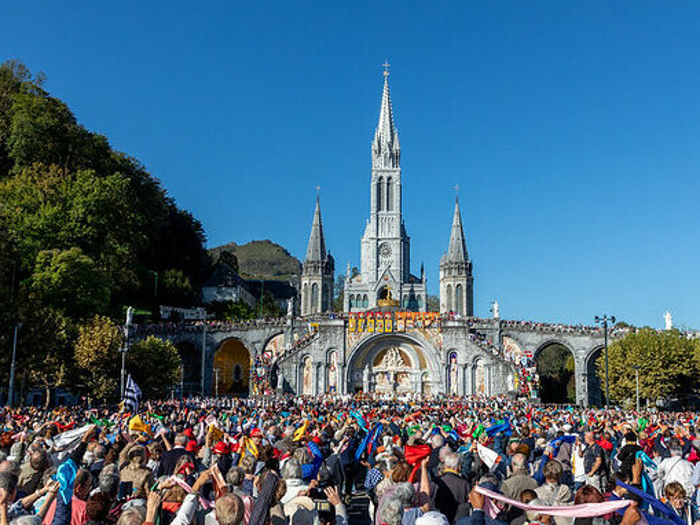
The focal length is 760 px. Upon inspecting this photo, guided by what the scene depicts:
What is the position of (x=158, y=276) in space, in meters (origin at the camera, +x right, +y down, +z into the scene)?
(-19.22, 1.47, 76.28)

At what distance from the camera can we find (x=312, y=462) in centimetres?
1023

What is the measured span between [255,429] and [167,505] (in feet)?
29.5

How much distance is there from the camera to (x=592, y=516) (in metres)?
6.11

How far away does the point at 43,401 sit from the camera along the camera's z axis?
4608 cm

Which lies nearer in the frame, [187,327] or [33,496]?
[33,496]

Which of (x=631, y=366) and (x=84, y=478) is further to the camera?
(x=631, y=366)

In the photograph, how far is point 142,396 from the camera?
4787 cm

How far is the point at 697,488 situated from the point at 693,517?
636mm

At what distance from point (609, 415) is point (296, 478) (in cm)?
2225

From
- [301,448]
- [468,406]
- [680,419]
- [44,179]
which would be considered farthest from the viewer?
[44,179]

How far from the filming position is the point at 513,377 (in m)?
56.9

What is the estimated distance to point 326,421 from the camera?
2166 centimetres

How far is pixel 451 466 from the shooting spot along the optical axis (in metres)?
8.57

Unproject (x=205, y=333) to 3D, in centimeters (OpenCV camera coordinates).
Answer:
(-1232, 606, 6470)

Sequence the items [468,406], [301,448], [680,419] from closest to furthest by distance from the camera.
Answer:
[301,448] → [680,419] → [468,406]

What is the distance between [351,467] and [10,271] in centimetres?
4389

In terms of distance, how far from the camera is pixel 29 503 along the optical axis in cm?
679

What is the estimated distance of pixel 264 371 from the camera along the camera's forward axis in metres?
63.5

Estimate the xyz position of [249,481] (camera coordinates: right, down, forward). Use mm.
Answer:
(-1206, 2641, 9107)

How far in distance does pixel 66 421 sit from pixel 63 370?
77.4 feet

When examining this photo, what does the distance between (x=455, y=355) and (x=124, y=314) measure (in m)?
27.0
